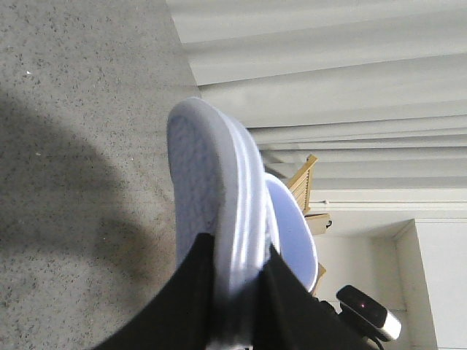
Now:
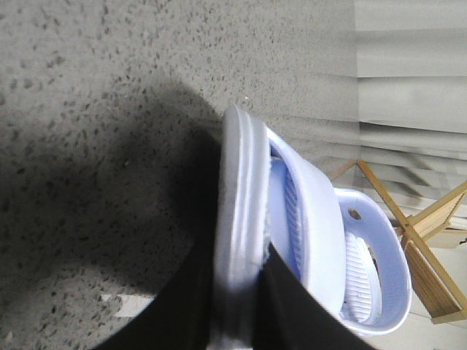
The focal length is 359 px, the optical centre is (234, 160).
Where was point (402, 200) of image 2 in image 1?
hidden
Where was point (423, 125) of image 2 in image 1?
[263, 122]
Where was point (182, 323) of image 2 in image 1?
on the gripper
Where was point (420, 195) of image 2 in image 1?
hidden
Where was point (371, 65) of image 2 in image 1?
[204, 72]
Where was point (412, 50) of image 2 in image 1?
[232, 57]
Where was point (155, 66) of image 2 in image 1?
out of view
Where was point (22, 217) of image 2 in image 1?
out of view
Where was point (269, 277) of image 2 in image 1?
on the gripper
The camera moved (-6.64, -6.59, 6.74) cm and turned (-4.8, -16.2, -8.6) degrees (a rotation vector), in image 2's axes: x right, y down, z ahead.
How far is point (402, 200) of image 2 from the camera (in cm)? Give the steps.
Match in image 1: hidden, so can't triangulate
Depth ≈ 124.7 cm
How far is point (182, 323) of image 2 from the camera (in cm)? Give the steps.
Match in image 1: it moves with the camera, so can't triangulate
Depth ≈ 6.8 cm
